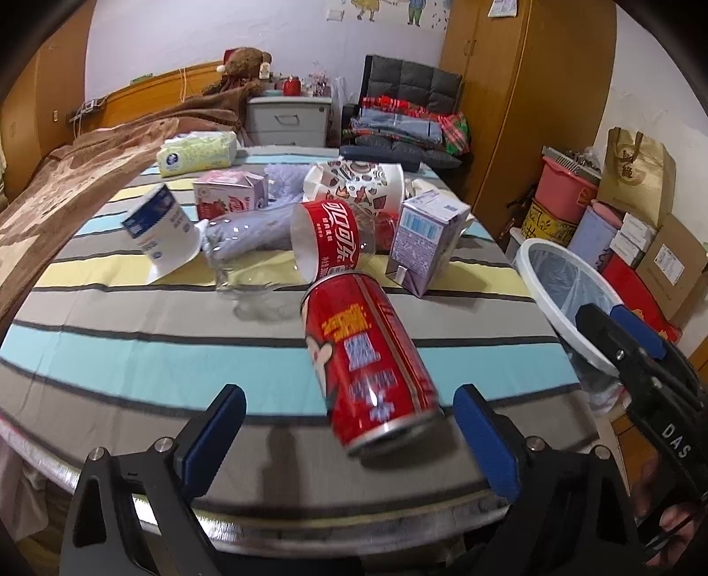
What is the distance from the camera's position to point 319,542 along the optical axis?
0.284 ft

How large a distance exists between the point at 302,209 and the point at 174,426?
0.156 meters

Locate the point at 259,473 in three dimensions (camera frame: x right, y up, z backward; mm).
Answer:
(-43, -77, -107)

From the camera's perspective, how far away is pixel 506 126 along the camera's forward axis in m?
0.698

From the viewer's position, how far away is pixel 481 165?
87.0cm

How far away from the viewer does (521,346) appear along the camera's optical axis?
187mm

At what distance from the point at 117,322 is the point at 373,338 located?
7.47 inches

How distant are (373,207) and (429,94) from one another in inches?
45.48

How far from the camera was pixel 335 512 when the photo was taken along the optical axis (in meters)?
0.097

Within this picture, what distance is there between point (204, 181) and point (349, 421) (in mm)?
238

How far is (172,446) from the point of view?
0.062 metres

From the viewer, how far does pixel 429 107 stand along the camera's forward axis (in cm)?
94.1

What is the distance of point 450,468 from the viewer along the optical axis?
4.63 inches

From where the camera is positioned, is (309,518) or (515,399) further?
(515,399)

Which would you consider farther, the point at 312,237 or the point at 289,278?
the point at 289,278

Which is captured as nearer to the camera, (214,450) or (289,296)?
(214,450)

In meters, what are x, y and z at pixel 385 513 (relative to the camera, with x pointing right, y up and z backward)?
(0.016, -0.093, -0.098)

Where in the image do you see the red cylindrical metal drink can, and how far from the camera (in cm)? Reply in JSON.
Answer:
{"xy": [369, 359], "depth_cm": 10.7}
